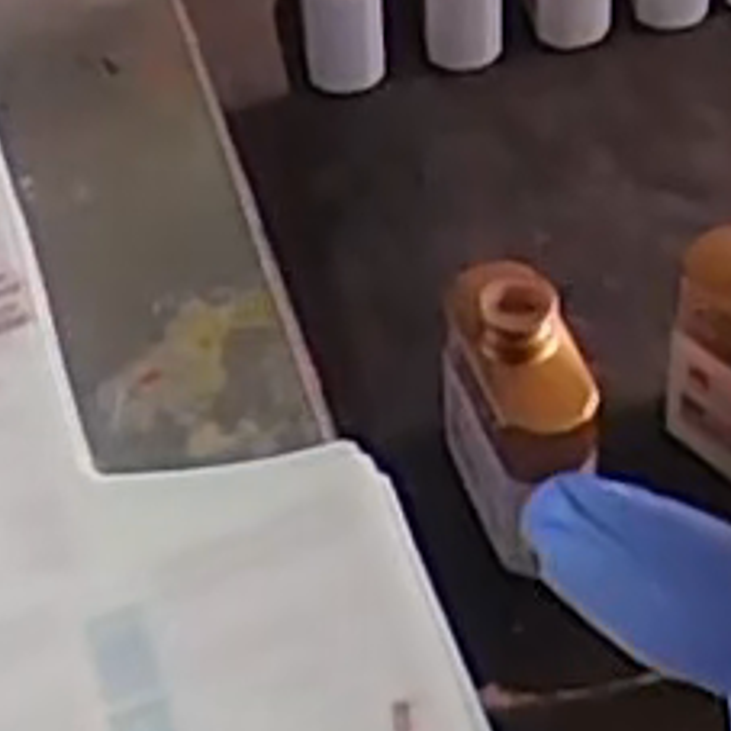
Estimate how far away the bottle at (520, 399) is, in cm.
96.6
